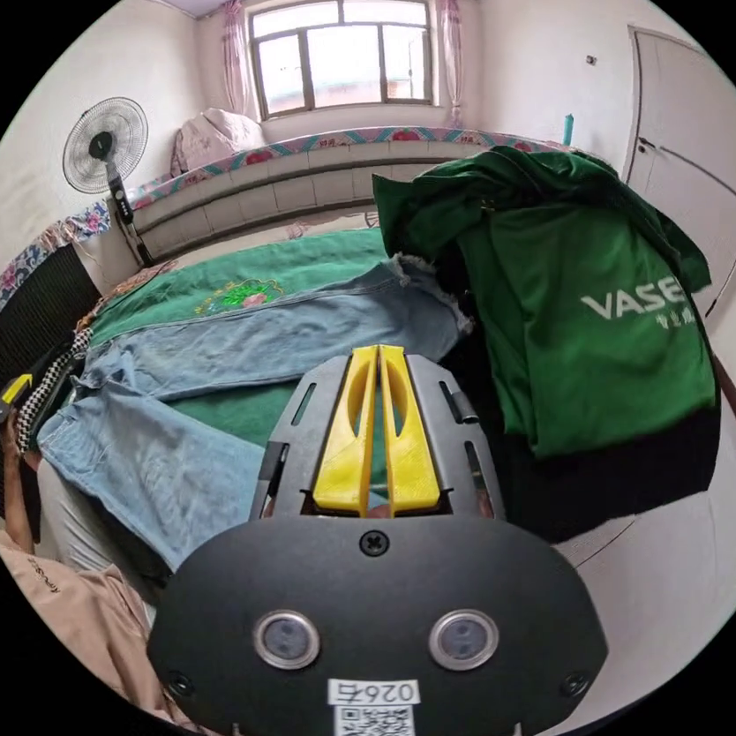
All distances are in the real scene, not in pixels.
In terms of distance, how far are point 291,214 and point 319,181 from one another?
27.6cm

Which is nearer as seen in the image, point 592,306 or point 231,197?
point 592,306

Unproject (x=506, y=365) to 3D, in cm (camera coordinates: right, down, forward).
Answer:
(15.9, -0.2, 26.1)

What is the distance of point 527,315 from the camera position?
0.842 ft

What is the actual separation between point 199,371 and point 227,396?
0.109m

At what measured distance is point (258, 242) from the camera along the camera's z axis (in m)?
0.908

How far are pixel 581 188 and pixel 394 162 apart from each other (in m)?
1.344

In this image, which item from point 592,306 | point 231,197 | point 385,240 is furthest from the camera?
point 231,197

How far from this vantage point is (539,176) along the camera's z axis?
0.978ft

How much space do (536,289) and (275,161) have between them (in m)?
1.597

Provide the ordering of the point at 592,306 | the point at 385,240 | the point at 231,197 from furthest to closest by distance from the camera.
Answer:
the point at 231,197, the point at 385,240, the point at 592,306

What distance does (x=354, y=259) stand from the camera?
2.267 feet

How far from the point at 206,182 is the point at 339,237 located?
1.193 meters

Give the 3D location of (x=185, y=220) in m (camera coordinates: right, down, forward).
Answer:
(-1.247, -0.965, 1.240)

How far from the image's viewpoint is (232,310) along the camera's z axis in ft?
2.007

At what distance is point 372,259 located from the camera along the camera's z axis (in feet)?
2.239

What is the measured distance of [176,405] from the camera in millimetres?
423

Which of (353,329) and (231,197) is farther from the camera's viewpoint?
(231,197)

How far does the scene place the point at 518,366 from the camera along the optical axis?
25.1 cm

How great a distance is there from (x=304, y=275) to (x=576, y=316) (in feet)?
2.098

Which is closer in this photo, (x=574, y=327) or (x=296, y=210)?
(x=574, y=327)

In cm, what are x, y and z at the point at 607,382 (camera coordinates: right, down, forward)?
(24.2, 1.8, 17.9)

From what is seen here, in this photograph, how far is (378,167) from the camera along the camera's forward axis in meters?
1.224
